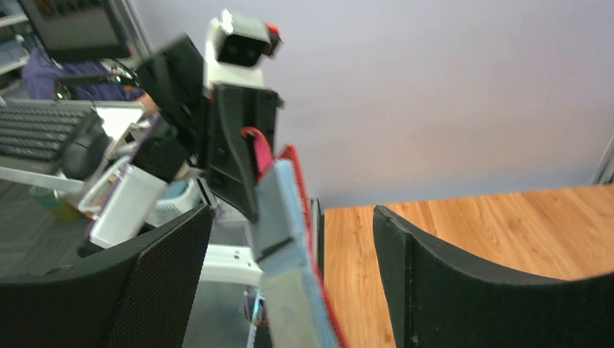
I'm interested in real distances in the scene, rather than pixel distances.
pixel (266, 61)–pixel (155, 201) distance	38 cm.
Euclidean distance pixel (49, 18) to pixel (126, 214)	44 cm.
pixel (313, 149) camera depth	78 cm.
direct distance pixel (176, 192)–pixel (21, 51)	391 cm.
